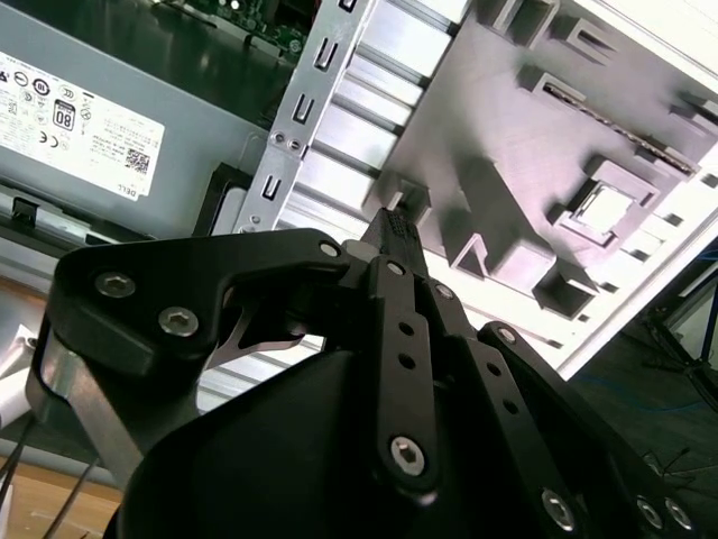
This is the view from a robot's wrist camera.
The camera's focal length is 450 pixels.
Prompt: Estimate the distance between the camera and the point at (189,119). Answer in centimetres. Digits only.
Response: 19.3

Prompt: Give me the depth of the point at (650,367). Answer in centimetres. Digits only.
Response: 160.1

Prompt: Is the point at (114,317) or the point at (231,89) the nearer one?
Response: point at (114,317)

Prompt: Are the camera and the point at (63,263) less than 15 centimeters apart? True or false?
Response: True.

Prompt: I want to know how far the point at (315,151) is from the camera. Answer in centimetres. Digits only.
Response: 36.1

Prompt: What's the distance to the point at (406,198) from the camera position in centimetres? Digits only.
Response: 36.3

